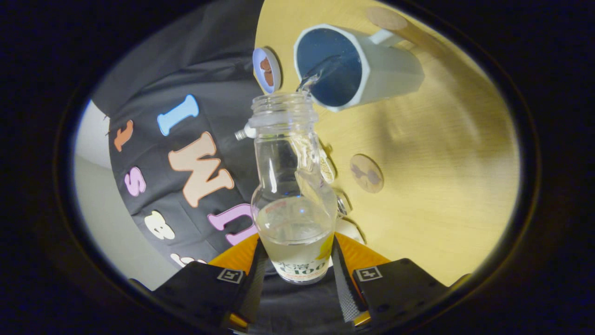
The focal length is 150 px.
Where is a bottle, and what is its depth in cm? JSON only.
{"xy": [294, 198], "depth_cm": 9.1}
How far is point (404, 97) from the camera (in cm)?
14.3
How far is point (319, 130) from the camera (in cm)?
38.0
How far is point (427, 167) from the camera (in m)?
0.165
